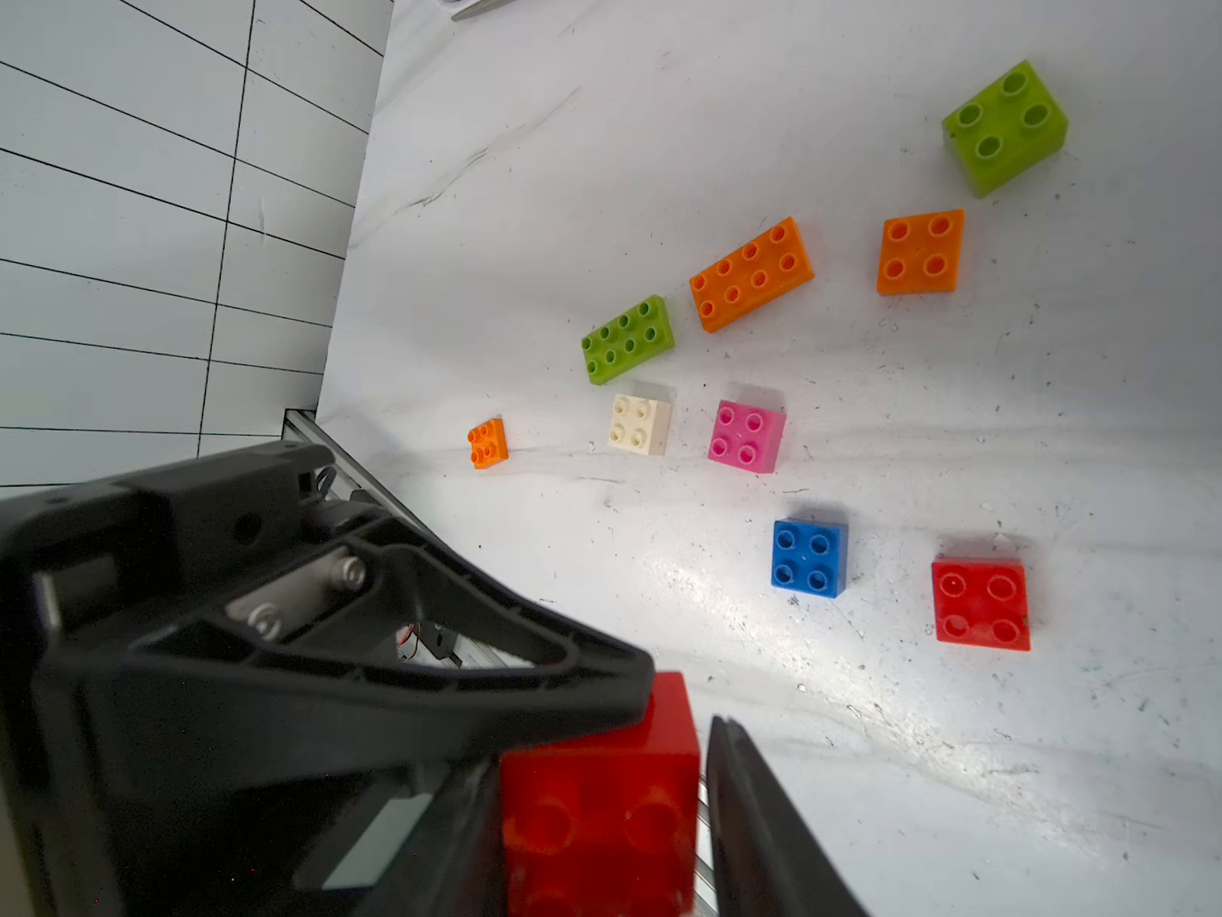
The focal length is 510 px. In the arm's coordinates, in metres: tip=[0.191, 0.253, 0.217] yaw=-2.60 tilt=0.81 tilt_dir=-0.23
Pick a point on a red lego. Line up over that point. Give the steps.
Red lego: at (597, 794)
Spot straight below the gripper: (863, 593)
Error right in the image ≈ 0.009 m, after correcting for the viewing angle (in raw pixels, the point is left of the landing spot)
Error up in the image ≈ 0.003 m
Image right, in the arm's axes = (cos(yaw), sin(yaw)) = (cos(-2.60), sin(-2.60)) = (-0.857, -0.516)
Image up, in the arm's axes = (-sin(yaw), cos(yaw)) = (0.516, -0.857)
Move = error right × image right + error up × image up = 0.009 × (-0.857, -0.516) + 0.003 × (0.516, -0.857) = (-0.006, -0.007) m
New position = tip + move = (0.191, 0.253) + (-0.006, -0.007) = (0.185, 0.246) m
Distance to move = √((-0.006)² + (-0.007)²) = 0.009 m
Lined up before the move (within 0.02 m)? 0.009 < 0.02, so yes
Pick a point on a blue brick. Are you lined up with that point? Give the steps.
Blue brick: at (806, 545)
Spot straight below the gripper: (863, 593)
Error right in the image ≈ -0.021 m
Error up in the image ≈ 0.022 m
Image right, in the arm's axes = (cos(yaw), sin(yaw)) = (cos(-2.60), sin(-2.60)) = (-0.857, -0.516)
Image up, in the arm's axes = (-sin(yaw), cos(yaw)) = (0.516, -0.857)
Move = error right × image right + error up × image up = -0.021 × (-0.857, -0.516) + 0.022 × (0.516, -0.857) = (0.029, -0.008) m
New position = tip + move = (0.191, 0.253) + (0.029, -0.008) = (0.220, 0.245) m
Distance to move = √(0.029² + (-0.008)²) = 0.030 m
Lined up (within 0.02 m)? 0.030 ≥ 0.02, so no
